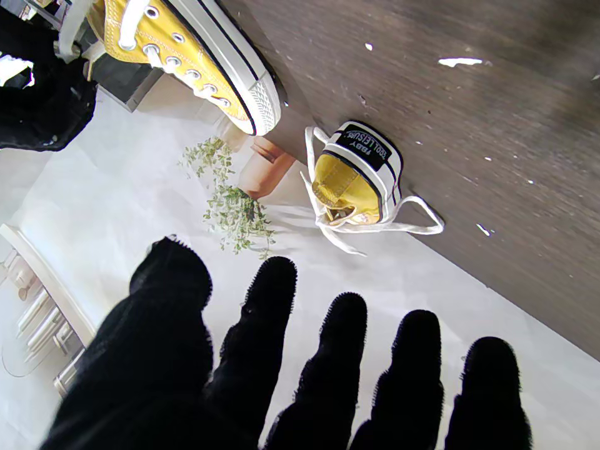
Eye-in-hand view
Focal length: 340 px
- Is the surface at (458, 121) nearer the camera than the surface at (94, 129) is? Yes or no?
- Yes.
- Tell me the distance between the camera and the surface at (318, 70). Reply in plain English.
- It's about 24.9 cm away.
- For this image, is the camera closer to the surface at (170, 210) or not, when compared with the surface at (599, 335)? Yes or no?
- No.
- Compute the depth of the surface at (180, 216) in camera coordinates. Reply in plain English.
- Around 67.3 cm.
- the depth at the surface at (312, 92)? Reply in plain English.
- I'd estimate 29.3 cm.
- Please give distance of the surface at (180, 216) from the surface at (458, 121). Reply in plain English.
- Looks like 58.3 cm.
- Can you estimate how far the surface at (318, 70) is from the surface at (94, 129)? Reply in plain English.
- About 72.4 cm apart.
